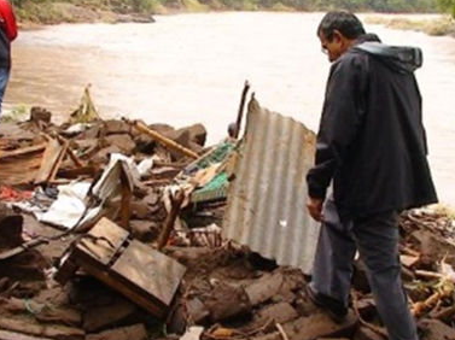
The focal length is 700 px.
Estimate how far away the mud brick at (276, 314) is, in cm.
405.5
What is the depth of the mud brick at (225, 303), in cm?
404.7
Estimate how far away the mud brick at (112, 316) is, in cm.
380.7
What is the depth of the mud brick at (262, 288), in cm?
431.2
